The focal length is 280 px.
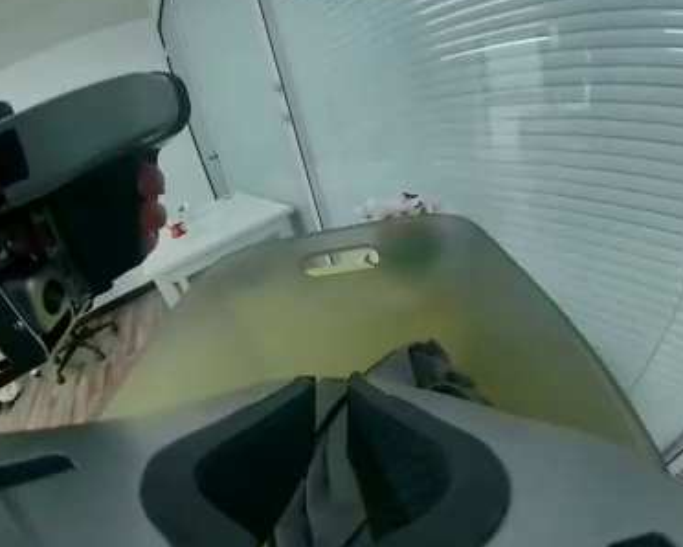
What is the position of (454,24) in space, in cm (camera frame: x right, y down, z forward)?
(18.5, -37.8, 32.0)

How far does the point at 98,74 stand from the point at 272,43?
2.28m

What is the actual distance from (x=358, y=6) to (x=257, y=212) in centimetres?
87.4

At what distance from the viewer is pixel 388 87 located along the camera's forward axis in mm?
485

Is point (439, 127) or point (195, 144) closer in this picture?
point (439, 127)

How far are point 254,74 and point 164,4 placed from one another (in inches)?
64.53

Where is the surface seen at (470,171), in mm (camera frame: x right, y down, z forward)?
(234, -177, 457)

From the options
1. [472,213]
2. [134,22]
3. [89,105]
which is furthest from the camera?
[134,22]

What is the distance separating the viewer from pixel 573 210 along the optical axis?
349mm

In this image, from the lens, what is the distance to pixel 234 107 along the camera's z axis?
3.533 ft

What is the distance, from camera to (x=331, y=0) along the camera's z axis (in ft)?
1.45

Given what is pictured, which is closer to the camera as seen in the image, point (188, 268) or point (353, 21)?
point (353, 21)

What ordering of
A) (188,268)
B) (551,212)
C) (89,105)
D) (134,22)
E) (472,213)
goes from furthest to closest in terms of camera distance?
(134,22), (188,268), (472,213), (551,212), (89,105)

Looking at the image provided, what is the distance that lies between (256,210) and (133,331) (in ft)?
5.48

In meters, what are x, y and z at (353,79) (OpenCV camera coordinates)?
(0.033, -0.433, 0.539)

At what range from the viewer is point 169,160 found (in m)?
2.16

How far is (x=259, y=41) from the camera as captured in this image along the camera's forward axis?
2.232 ft

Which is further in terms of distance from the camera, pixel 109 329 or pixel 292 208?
pixel 109 329

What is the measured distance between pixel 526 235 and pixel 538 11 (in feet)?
1.13

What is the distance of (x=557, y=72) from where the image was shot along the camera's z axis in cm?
26.3

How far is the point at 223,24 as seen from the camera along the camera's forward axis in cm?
79.4

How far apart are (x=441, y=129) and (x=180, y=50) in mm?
1971

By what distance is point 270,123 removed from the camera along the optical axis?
892mm
